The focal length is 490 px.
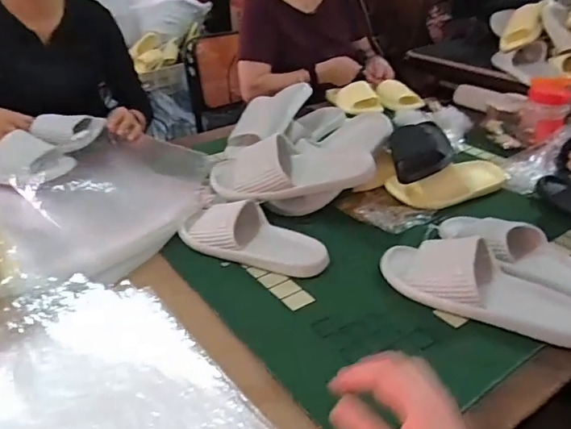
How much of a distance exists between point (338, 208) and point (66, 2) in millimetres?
889

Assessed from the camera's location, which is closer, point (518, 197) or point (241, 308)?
point (241, 308)

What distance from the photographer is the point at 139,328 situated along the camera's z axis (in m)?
0.578

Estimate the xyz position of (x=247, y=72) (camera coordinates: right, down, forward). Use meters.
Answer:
(-0.123, -0.456, 1.577)

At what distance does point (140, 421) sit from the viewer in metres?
0.494

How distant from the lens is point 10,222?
902mm

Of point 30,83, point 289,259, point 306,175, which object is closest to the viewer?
point 289,259

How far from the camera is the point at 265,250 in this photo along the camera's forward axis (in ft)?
2.585

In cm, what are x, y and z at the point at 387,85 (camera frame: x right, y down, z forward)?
(31.4, -39.8, 151.6)

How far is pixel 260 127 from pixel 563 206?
0.622 m

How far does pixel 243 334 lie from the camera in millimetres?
666

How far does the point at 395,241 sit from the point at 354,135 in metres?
0.277

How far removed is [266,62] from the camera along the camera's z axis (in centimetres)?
165.7

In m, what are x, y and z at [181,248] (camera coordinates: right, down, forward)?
(-0.177, 0.058, 0.835)

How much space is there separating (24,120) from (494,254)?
39.37 inches

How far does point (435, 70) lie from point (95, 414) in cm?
151.1

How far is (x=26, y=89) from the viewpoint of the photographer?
4.289ft

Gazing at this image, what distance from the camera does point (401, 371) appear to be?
16.96 inches

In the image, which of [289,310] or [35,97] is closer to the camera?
[289,310]

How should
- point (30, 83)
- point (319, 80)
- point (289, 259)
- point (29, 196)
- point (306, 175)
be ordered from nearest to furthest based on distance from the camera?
point (289, 259)
point (306, 175)
point (29, 196)
point (30, 83)
point (319, 80)

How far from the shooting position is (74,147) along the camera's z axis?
106.9cm

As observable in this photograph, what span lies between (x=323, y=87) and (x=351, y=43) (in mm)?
278

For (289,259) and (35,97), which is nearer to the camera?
(289,259)
